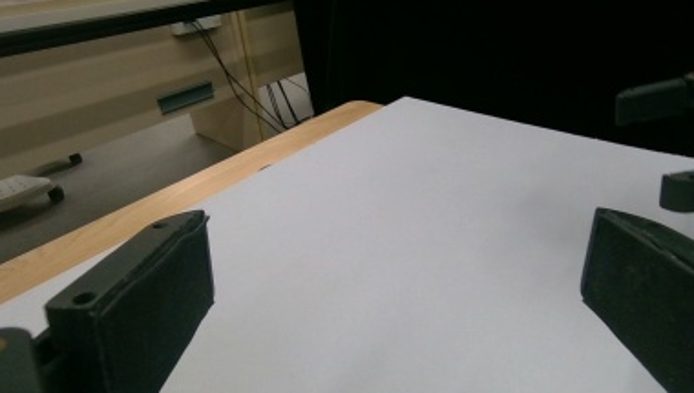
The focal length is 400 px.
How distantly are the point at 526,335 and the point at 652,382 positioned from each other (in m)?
0.067

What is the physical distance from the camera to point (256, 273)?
1.031 ft

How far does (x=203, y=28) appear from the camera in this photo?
1352 mm

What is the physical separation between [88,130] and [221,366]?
1.274 m

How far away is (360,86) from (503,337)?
141.8 centimetres

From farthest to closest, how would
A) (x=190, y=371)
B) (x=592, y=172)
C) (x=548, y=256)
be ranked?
1. (x=592, y=172)
2. (x=548, y=256)
3. (x=190, y=371)

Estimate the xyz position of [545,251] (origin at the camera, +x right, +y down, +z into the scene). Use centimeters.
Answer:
(15.7, 4.3, 30.9)

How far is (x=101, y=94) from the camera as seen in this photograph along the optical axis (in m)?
1.227

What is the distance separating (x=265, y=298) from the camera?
0.952 feet

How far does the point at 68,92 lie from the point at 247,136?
70.1cm

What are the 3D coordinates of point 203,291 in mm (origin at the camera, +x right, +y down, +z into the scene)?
(-32, 22, 90)

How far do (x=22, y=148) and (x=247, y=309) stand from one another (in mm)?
1232

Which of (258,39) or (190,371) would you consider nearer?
(190,371)

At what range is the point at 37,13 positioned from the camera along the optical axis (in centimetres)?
95.0

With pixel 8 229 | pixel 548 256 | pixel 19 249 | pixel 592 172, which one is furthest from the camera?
pixel 8 229

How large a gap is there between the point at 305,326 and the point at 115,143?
2.120 metres

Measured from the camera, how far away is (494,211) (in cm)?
35.8

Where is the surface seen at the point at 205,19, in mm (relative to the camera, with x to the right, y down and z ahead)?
(-480, -602, 1355)

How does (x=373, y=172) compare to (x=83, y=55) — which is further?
(x=83, y=55)

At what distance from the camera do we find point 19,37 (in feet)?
2.656

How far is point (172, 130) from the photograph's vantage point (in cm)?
210.5

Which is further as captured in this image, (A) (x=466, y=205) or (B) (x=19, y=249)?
(B) (x=19, y=249)

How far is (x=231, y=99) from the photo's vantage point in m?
1.678
